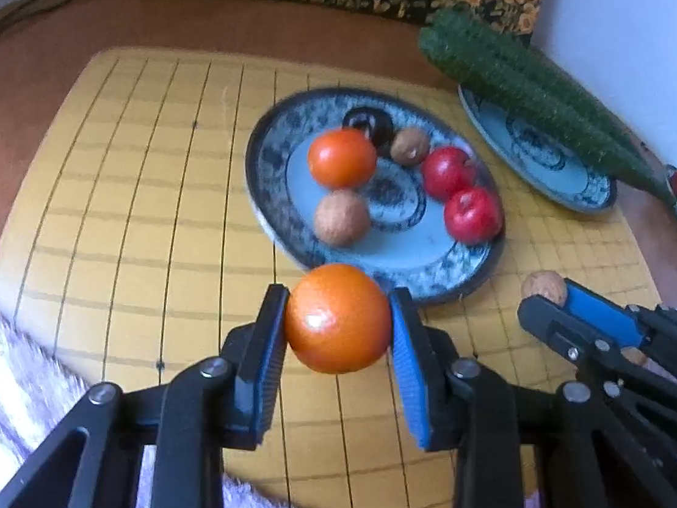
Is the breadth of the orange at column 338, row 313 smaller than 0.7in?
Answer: No
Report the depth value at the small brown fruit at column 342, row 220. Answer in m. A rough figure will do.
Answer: Around 0.16m
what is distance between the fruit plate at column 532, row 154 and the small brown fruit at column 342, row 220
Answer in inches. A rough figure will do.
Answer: Around 8in
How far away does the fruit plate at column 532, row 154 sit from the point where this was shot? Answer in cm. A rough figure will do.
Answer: Around 28cm
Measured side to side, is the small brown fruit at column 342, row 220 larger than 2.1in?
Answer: No
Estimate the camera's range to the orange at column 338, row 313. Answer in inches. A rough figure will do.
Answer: Around 4in
